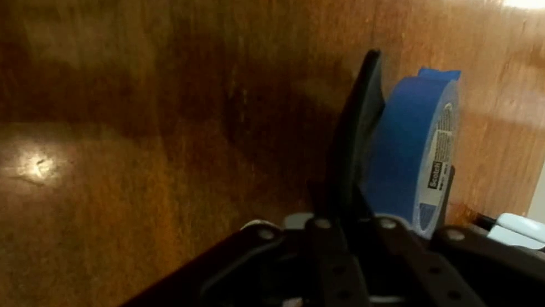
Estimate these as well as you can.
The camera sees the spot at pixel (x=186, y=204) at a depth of 21.2 cm.
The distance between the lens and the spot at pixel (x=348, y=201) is 14.8 cm.
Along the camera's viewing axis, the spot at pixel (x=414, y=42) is 30.2 cm out.
